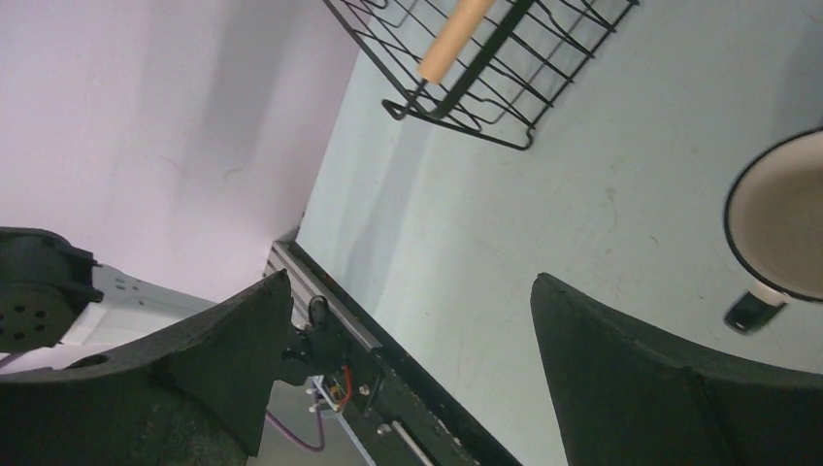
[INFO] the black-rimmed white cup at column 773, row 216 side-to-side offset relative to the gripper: Right 19.6 centimetres
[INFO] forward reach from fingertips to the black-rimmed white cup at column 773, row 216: 6.7 centimetres
